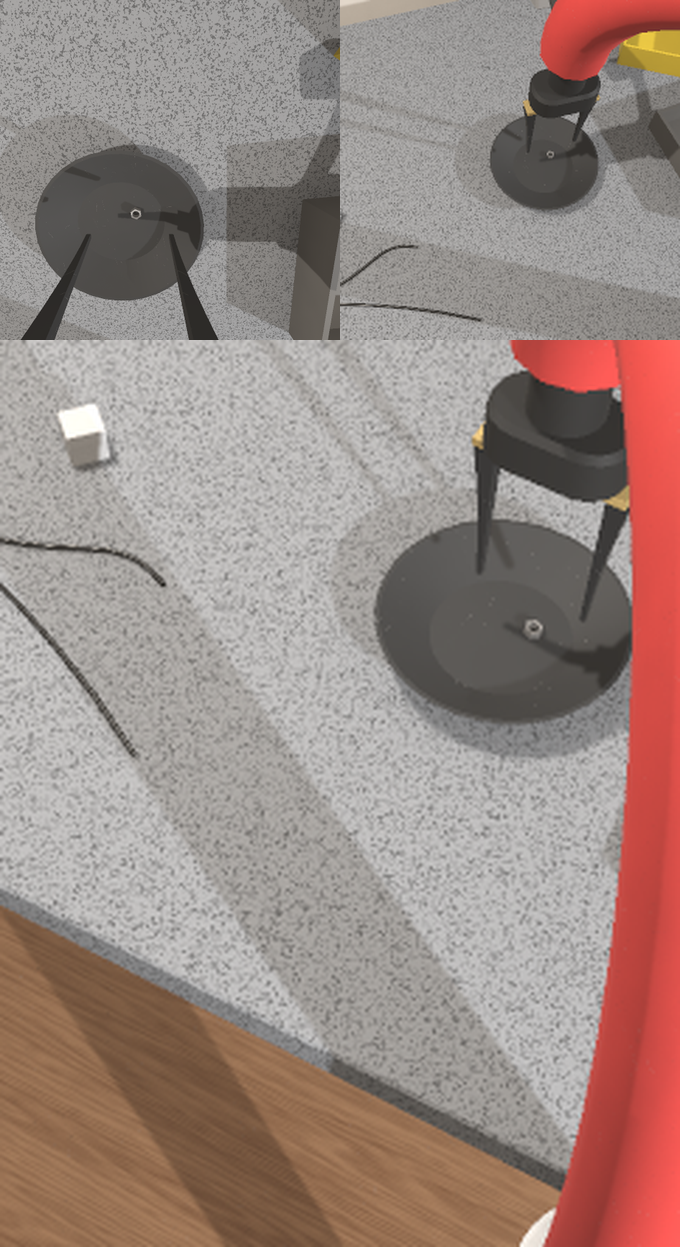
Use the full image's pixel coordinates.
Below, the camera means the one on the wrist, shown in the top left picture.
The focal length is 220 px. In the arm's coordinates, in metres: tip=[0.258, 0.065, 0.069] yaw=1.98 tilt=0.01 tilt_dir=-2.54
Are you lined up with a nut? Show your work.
Nut: at (136, 216)
Where the gripper would land: (131, 215)
Error right in the image ≈ 0.004 m
Error up in the image ≈ 0.000 m
Image right, in the arm's axes = (cos(yaw), sin(yaw)) = (cos(1.98), sin(1.98)) = (-0.398, 0.917)
Image up, in the arm's axes = (-sin(yaw), cos(yaw)) = (-0.917, -0.398)
Move = error right · image right + error up · image up = 0.004 · (-0.398, 0.917) + 0.000 · (-0.917, -0.398) = (-0.002, 0.004) m
Goal = tip + move = (0.258, 0.065) + (-0.002, 0.004) = (0.256, 0.069) m
Length of the move = √((-0.002)² + 0.004²) = 0.004 m
Lined up (within 0.02 m)? 0.004 < 0.02, so yes
